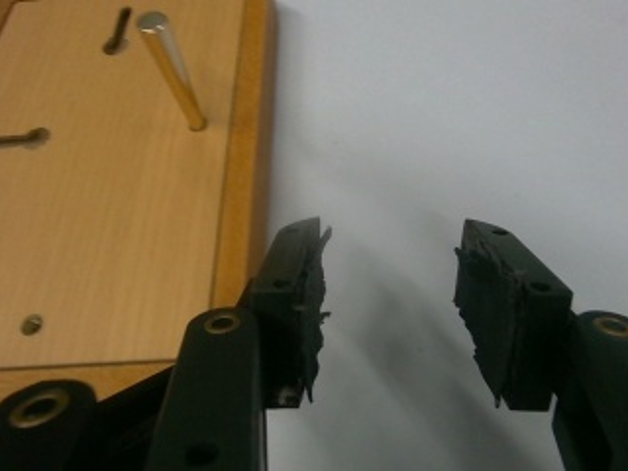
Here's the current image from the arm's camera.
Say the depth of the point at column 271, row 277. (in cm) Looks like 7.7 cm.
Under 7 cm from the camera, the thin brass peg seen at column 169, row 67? No
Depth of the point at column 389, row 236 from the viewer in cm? Around 14.2 cm.
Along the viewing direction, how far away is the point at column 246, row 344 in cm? 6.6 cm from the camera.
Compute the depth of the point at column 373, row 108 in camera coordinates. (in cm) Somewhere near 16.7 cm.
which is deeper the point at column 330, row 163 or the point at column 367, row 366 It would be the point at column 330, row 163.
